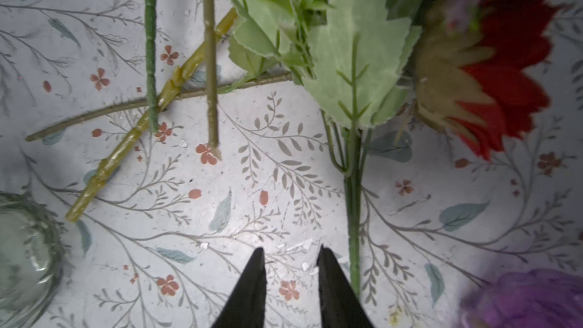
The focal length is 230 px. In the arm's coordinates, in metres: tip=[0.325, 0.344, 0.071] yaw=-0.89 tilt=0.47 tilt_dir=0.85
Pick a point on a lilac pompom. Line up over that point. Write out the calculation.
Lilac pompom: pixel (540, 304)
Spot straight below the gripper: (298, 210)
Error right in the image ≈ 0.142 m
Error up in the image ≈ -0.044 m
Image right, in the arm's axes = (cos(yaw), sin(yaw)) = (cos(-0.89), sin(-0.89)) = (0.629, -0.777)
Image up, in the arm's axes = (-sin(yaw), cos(yaw)) = (0.777, 0.629)
Move = error right · image right + error up · image up = 0.142 · (0.629, -0.777) + (-0.044) · (0.777, 0.629) = (0.055, -0.138) m
New position = tip + move = (0.325, 0.344) + (0.055, -0.138) = (0.380, 0.206) m
Distance to move = √(0.055² + (-0.138)²) = 0.149 m
Lined up already (within 0.02 m)? 0.149 ≥ 0.02, so no
